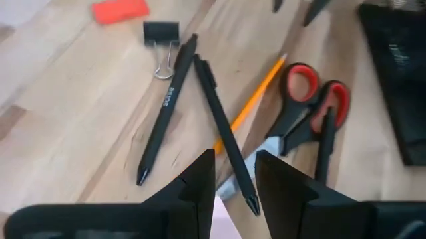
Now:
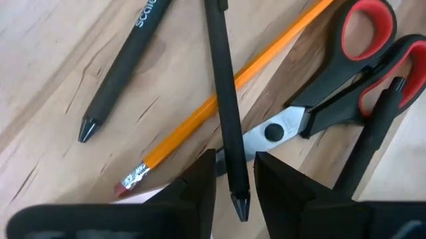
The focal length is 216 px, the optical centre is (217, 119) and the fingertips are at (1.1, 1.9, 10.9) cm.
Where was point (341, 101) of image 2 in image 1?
[300, 127]
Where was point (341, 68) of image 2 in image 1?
[294, 107]
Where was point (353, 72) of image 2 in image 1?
[302, 108]
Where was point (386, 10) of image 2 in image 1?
[310, 70]
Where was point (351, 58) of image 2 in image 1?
[299, 100]
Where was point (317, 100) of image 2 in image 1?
[285, 130]
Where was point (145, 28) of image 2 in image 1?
[169, 105]
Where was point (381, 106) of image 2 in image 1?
[325, 126]
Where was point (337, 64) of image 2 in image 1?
[291, 105]
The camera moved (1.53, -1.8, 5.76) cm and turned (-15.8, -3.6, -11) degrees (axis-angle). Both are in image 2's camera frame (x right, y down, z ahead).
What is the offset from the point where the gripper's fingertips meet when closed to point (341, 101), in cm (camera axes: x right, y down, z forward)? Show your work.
Match in image 1: (300, 127)
Lens distortion: small
With the camera's turn undone = (300, 127) rotated by (15.8, 3.6, 11) degrees = (320, 84)
Disparity in x = 320 − 341 = -21 px
Pixels from centre = 320 − 217 = 103 px
Depth = (focal length × move right − pixels from centre × move ahead) / disparity = (216 × 1.53 − 103 × 5.76) / (-21) = (330.48 − 593.28) / (-21) = -262.8 / (-21) = 12.5 cm
Right of the camera = (x − centre x) × depth / focal length = (341 − 217) × 12.5 / 216 = 7.2 cm
Down from the camera = (y − centre y) × depth / focal length = (101 − 119) × 12.5 / 216 = -1.0 cm
From the fingertips = (right, down, depth) − fingertips = (7.2, -1.0, 12.5) − (1.1, 1.9, 10.9) = (6.1, -2.9, 1.6) cm
Between the fingers? no
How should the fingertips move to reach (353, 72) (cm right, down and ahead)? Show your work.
Match in image 1: (302, 108)
Lens distortion: small
With the camera's turn undone = (302, 108) rotated by (15.8, 3.6, 11) degrees = (329, 65)
Disparity in x = 329 − 353 = -24 px
Pixels from centre = 329 − 217 = 112 px
Depth = (focal length × move right − pixels from centre × move ahead) / disparity = (216 × 1.53 − 112 × 5.76) / (-24) = (330.48 − 645.12) / (-24) = -314.64 / (-24) = 13.1 cm
Right of the camera = (x − centre x) × depth / focal length = (353 − 217) × 13.1 / 216 = 8.2 cm
Down from the camera = (y − centre y) × depth / focal length = (72 − 119) × 13.1 / 216 = -2.9 cm
From the fingertips = (right, down, depth) − fingertips = (8.2, -2.9, 13.1) − (1.1, 1.9, 10.9) = (7.1, -4.8, 2.2) cm
Between the fingers? no
